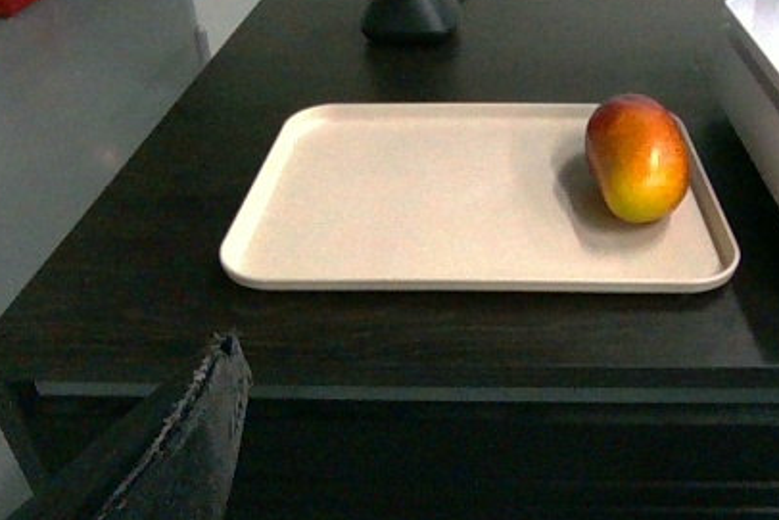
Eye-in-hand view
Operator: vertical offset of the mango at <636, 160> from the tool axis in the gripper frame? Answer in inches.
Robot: The up/down offset of the mango at <636, 160> from the tool axis, in the tool frame, is 6.3 inches down.
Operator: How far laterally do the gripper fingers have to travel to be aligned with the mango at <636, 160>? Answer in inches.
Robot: 3.3 inches to the right to line up with the mango at <636, 160>.
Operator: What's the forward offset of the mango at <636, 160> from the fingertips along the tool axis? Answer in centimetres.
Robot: The mango at <636, 160>: 32.6 centimetres.
